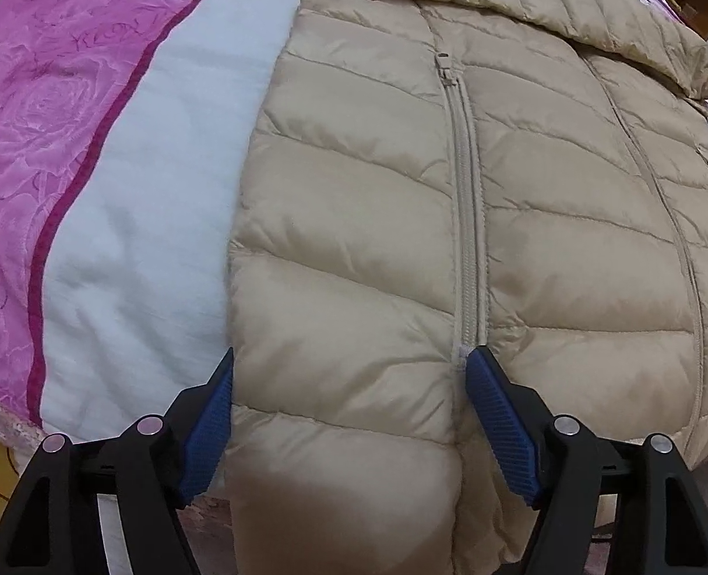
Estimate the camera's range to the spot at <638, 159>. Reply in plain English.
Estimated at 15.5 centimeters.
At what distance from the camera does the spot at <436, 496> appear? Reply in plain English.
Its depth is about 9.2 centimeters.
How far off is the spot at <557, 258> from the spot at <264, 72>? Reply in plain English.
Around 16.3 centimeters, point to point.
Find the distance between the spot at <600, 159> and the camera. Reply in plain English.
I'd estimate 14.1 centimeters.
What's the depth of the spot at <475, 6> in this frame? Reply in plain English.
17.9 centimeters or so.
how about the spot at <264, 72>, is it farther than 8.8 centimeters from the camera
Yes.
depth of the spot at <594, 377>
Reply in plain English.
10.5 centimeters.
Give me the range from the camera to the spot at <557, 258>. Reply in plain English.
Its depth is about 12.2 centimeters.
